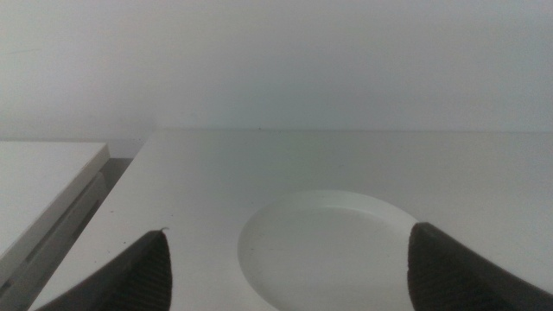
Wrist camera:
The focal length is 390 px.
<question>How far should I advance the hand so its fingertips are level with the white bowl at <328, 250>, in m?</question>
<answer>about 0.217m</answer>
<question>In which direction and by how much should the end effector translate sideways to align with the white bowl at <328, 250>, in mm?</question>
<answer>right: 46mm</answer>
